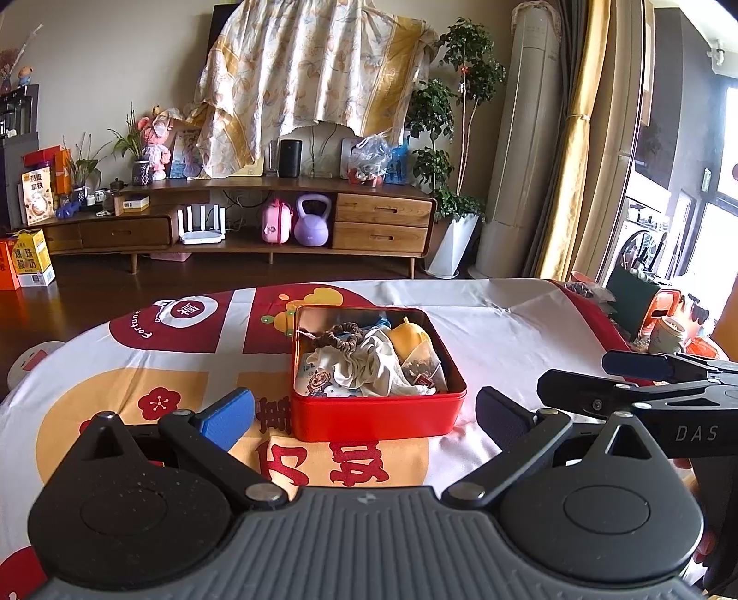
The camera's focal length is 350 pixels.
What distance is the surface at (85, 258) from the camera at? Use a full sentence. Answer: The surface at (85, 258) sits 1.7 m from the camera.
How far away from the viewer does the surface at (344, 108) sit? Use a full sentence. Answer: In this image, the depth of the surface at (344, 108) is roughly 1.6 m.
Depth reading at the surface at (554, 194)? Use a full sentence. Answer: The depth at the surface at (554, 194) is 1.6 m.
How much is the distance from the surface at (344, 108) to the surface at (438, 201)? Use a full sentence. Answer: The surface at (438, 201) lies at a distance from the surface at (344, 108) of about 0.7 m.
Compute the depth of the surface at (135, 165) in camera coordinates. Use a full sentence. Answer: The surface at (135, 165) lies at roughly 1.4 m from the camera.
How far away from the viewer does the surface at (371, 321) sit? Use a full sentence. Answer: The camera is separated from the surface at (371, 321) by 0.5 m.
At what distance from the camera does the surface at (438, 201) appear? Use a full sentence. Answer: The distance from the camera to the surface at (438, 201) is 1.8 m.
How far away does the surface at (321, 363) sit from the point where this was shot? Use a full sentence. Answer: Seen from the camera, the surface at (321, 363) lies at a depth of 0.4 m.
